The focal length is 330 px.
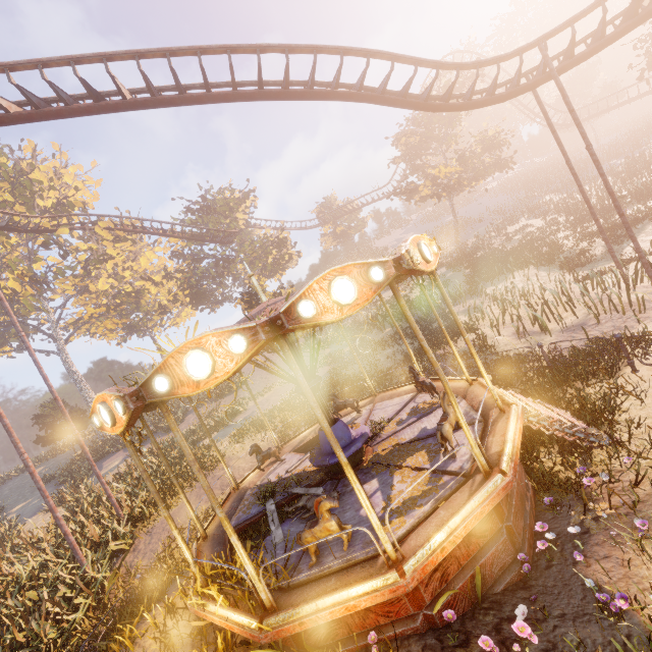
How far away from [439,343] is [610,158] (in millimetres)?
42793

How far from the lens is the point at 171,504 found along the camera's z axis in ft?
38.8

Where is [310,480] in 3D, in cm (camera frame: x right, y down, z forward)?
(-39, 379, 800)

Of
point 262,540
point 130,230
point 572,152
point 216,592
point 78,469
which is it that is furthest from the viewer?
point 572,152

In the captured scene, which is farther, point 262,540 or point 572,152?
point 572,152

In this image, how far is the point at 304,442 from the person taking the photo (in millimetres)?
10898

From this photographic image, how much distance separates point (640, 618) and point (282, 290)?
20692 mm

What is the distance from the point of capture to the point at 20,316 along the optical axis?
3681 cm

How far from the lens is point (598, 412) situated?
6.68 m

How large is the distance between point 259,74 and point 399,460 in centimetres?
1259

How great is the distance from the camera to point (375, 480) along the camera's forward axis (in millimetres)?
6598

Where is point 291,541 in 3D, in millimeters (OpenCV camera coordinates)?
(-631, 3986, 6031)

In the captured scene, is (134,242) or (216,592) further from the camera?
(134,242)

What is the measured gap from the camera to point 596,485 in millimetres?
5895

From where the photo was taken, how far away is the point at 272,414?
16703 mm

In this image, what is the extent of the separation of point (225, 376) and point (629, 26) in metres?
17.0

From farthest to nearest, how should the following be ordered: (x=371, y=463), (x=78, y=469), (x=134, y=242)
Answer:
(x=134, y=242) → (x=78, y=469) → (x=371, y=463)

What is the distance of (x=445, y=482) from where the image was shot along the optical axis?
5.47 meters

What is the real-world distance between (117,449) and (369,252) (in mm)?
47117

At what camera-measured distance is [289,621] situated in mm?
4238

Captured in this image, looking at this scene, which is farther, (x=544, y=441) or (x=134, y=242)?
(x=134, y=242)

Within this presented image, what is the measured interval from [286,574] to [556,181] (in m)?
51.8

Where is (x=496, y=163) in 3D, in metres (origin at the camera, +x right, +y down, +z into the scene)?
(15.66, -14.91, 29.92)
